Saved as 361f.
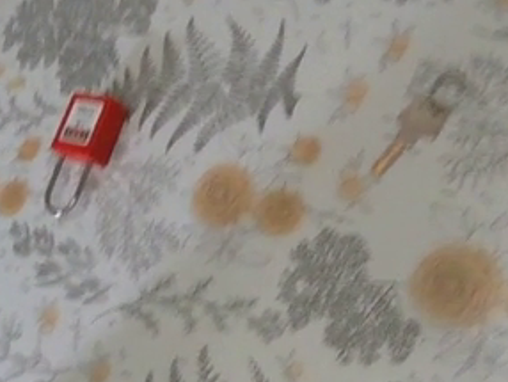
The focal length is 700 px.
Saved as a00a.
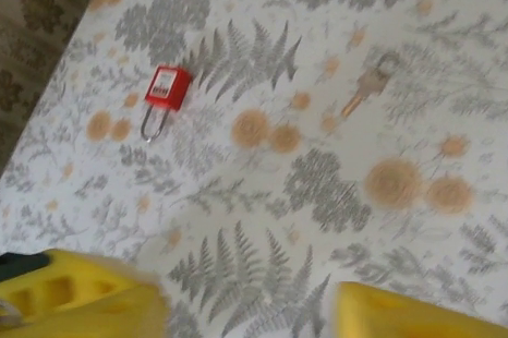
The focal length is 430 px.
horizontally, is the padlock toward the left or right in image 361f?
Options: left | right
left
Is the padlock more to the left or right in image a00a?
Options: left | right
left
